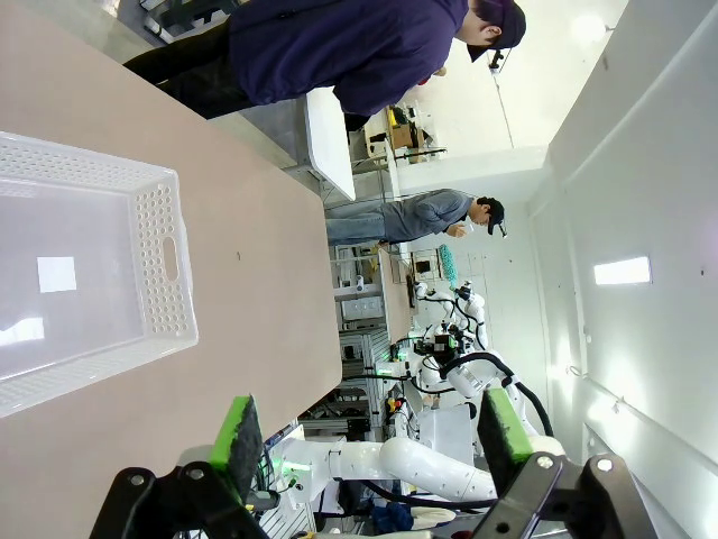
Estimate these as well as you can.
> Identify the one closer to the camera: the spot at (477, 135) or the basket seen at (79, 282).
the basket seen at (79, 282)
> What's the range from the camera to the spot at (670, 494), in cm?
about 175.0 centimetres
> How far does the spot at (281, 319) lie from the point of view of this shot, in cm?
about 85.6 centimetres
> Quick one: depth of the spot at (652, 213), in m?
about 2.181 metres
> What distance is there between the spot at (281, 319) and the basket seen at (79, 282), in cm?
about 51.6 centimetres
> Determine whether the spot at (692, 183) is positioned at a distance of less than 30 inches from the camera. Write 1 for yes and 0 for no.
0
